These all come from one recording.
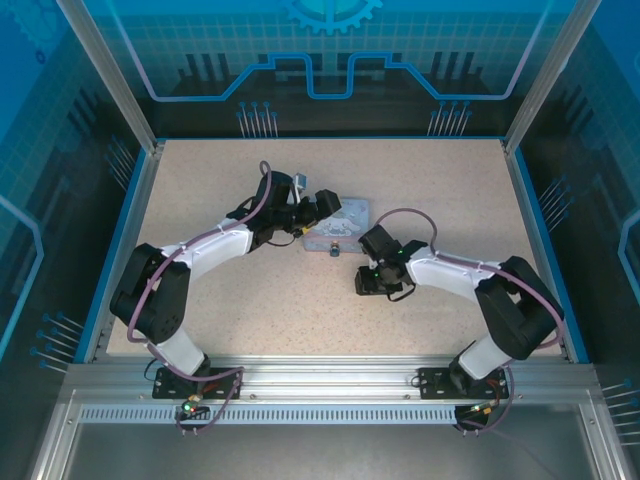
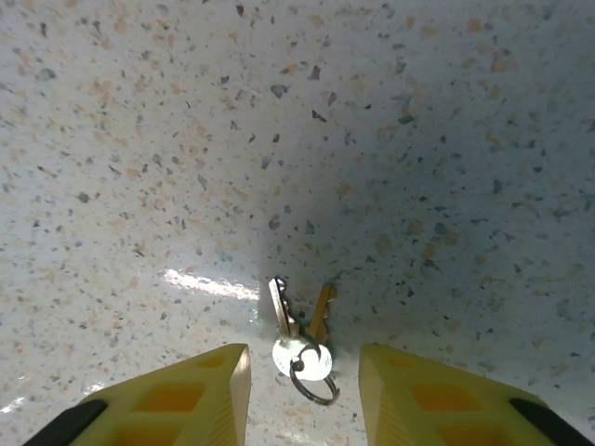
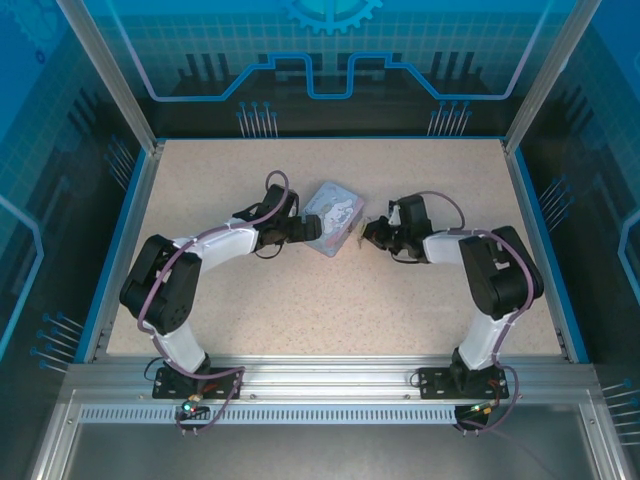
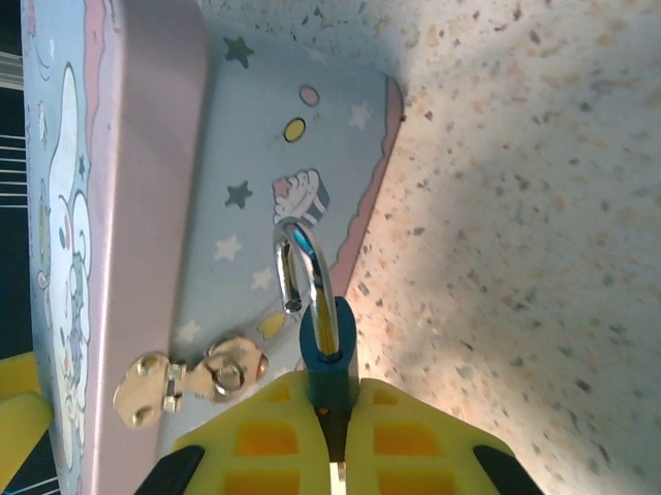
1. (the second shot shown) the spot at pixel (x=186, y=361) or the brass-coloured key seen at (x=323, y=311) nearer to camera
spot at pixel (x=186, y=361)
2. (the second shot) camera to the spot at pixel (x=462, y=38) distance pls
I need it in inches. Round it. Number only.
3
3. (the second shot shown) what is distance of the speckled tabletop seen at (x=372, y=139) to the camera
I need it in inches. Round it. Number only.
3
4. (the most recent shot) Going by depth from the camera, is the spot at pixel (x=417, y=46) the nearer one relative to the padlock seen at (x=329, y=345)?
nope
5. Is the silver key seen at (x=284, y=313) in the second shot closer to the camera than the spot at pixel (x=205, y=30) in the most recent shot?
nope
